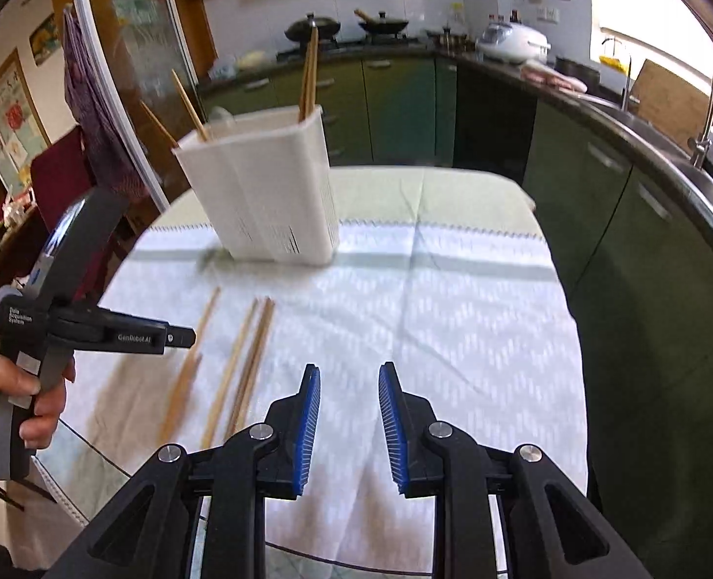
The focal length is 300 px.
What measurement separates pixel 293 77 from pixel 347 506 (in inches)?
67.59

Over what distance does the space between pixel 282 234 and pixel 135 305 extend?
235 millimetres

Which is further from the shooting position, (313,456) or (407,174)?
(407,174)

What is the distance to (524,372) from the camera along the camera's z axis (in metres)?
0.225

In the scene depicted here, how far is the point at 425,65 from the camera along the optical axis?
1.284 meters

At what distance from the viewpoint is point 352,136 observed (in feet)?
5.314

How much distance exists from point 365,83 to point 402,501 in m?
1.735

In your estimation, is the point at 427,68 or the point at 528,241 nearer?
the point at 528,241

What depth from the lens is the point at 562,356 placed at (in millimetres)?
228

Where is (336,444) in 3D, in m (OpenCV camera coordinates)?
(-0.015, 0.117, 0.208)

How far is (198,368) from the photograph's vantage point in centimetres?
25.9

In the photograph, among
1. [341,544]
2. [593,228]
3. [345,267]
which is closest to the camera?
[341,544]

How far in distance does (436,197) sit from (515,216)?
0.112 metres

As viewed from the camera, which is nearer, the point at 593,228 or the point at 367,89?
the point at 593,228

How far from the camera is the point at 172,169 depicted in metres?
1.052

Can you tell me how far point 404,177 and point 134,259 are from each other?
45.1 centimetres

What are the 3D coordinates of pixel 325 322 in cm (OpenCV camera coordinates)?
(-2.9, 3.1, 28.0)

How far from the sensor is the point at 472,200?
0.382 metres

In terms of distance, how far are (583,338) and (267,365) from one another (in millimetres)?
887

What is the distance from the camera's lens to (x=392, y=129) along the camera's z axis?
5.275ft

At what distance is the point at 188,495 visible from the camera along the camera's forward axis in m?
0.053

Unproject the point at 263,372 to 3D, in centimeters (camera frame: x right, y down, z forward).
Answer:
(-8.3, 7.4, 25.3)

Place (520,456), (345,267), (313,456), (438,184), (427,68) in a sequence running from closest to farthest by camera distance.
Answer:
(520,456)
(313,456)
(345,267)
(438,184)
(427,68)
